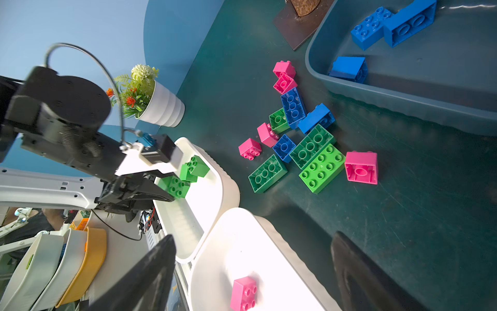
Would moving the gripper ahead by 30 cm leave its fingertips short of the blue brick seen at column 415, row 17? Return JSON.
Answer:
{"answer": false}
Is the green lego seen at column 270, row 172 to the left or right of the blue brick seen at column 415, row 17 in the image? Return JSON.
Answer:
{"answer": "left"}
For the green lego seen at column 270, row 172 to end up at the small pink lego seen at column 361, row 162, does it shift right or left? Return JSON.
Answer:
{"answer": "right"}
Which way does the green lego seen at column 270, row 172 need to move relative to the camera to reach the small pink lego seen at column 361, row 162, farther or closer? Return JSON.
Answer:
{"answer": "closer"}
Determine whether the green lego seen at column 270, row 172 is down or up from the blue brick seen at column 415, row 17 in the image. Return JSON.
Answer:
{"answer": "down"}
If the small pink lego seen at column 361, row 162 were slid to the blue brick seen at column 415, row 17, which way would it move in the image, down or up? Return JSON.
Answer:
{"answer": "up"}
